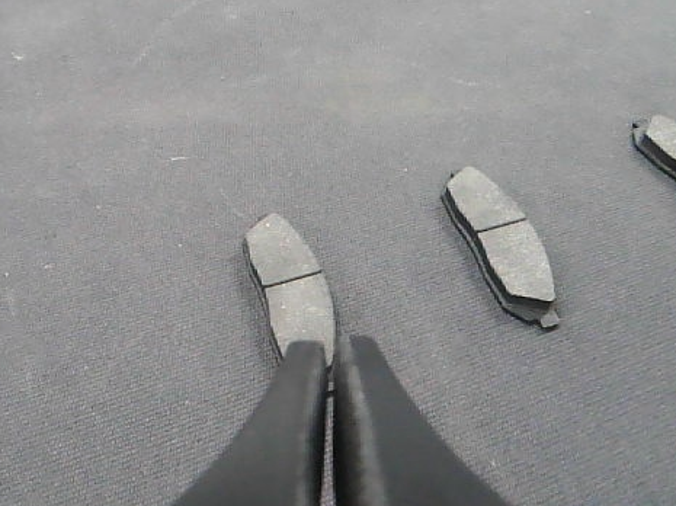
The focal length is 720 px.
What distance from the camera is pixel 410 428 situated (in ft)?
0.30

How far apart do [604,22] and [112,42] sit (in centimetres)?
37.7

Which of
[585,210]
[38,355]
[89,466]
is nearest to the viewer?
[89,466]

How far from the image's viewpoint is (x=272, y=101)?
48.9 cm

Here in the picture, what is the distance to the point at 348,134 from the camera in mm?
469

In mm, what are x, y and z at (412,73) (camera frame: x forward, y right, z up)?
(512, 53, 129)

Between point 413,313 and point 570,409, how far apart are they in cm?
8.8

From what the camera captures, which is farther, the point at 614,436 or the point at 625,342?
the point at 625,342

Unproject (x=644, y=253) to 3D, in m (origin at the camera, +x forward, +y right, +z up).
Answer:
(0.411, 0.173, 0.000)

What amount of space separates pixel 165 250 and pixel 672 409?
0.27 metres

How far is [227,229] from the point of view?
0.41 meters

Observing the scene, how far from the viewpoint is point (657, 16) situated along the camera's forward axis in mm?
563

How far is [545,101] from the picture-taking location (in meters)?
0.49

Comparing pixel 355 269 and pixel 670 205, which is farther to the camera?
pixel 670 205

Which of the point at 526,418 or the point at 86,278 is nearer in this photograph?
the point at 526,418

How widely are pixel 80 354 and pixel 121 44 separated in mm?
264

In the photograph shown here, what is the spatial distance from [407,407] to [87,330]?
0.30m

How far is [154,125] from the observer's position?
469 mm

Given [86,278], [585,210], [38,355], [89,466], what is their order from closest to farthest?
[89,466] → [38,355] → [86,278] → [585,210]

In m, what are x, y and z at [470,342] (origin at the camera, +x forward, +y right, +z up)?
(0.372, 0.067, -0.046)

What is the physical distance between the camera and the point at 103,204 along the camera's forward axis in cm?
42.4

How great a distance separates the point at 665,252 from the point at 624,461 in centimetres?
13.3

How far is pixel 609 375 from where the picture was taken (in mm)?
362
